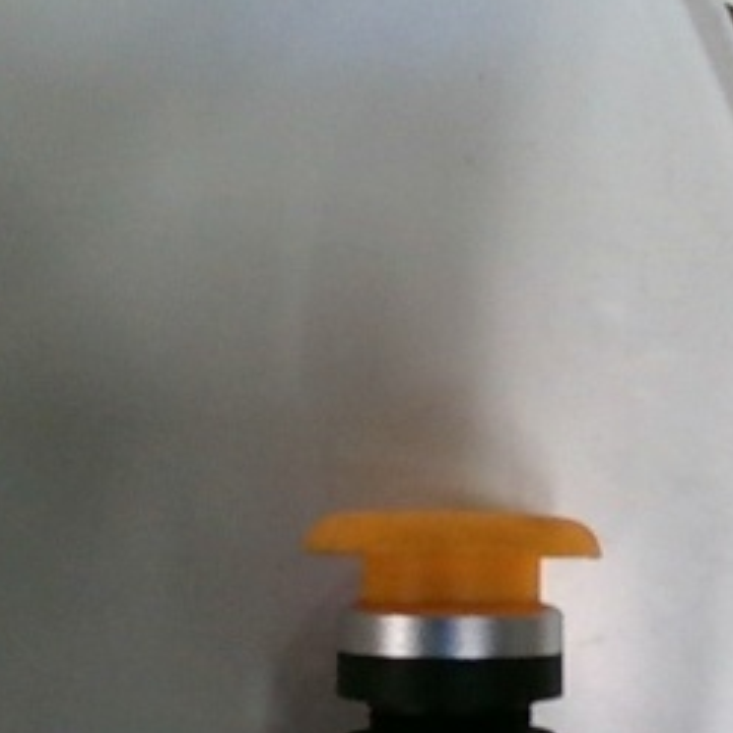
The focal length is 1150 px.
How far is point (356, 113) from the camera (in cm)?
17.8
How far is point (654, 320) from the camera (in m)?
0.183
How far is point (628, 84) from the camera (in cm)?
18.1
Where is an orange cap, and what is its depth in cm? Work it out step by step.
Position in the image: (430, 560)
Endpoints: (452, 512), (452, 613)
Size in pixels = 613 − 512 = 101 px
Physical size ≈ 1.3 cm
Depth = focal length × physical size ÷ size in pixels = 1150 × 1.3 ÷ 101 = 14.8 cm
